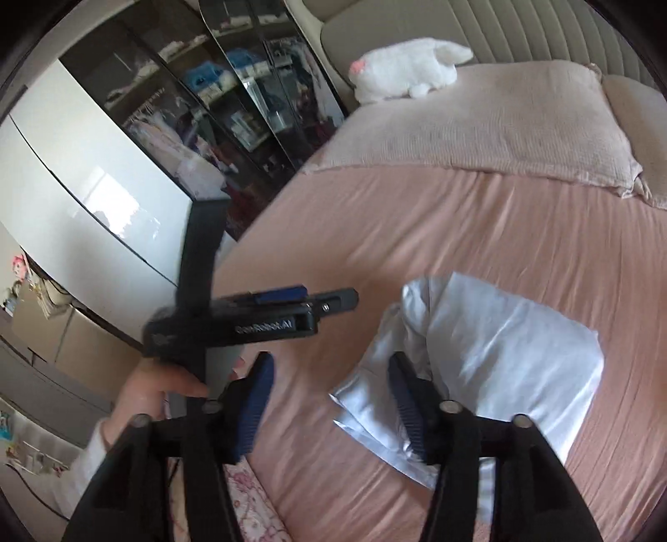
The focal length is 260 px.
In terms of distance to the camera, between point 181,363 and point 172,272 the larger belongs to point 172,272.
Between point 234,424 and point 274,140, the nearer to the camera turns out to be point 234,424.
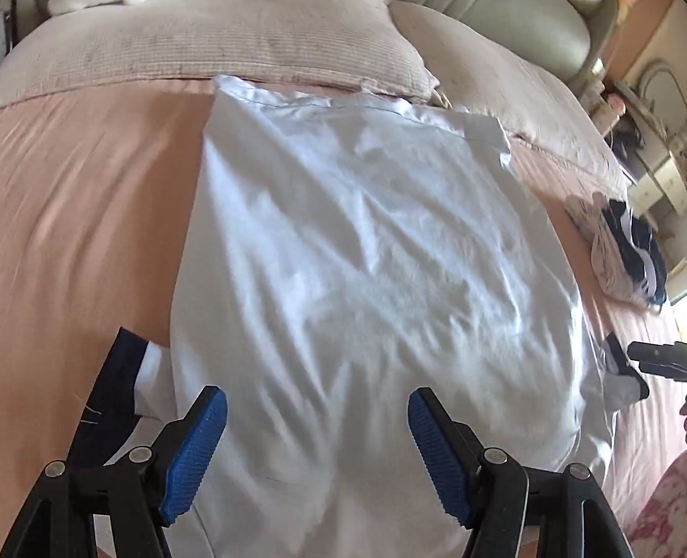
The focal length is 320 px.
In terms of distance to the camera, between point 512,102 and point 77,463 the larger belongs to point 512,102.
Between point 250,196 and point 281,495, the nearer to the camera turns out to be point 281,495.
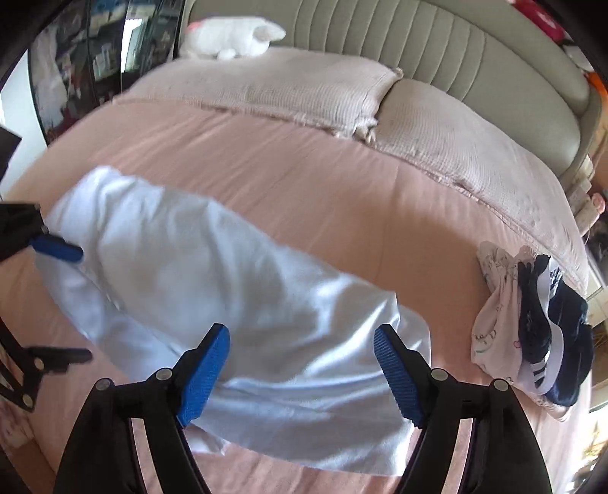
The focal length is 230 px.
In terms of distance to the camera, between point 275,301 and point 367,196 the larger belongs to point 367,196.
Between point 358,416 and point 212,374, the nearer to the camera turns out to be point 212,374.
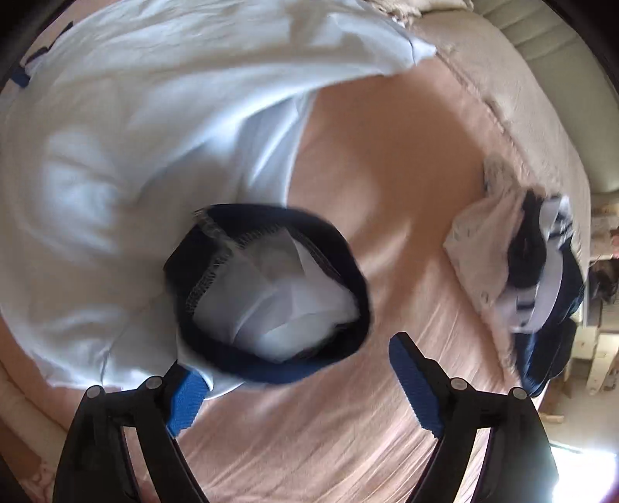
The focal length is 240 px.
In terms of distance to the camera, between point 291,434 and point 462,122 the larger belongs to point 462,122.
